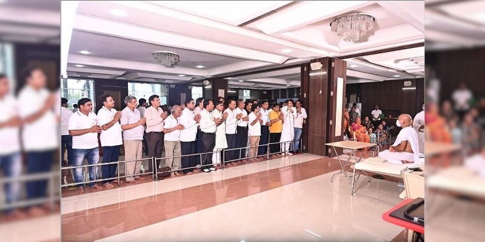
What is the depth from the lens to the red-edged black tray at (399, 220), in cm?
143.2
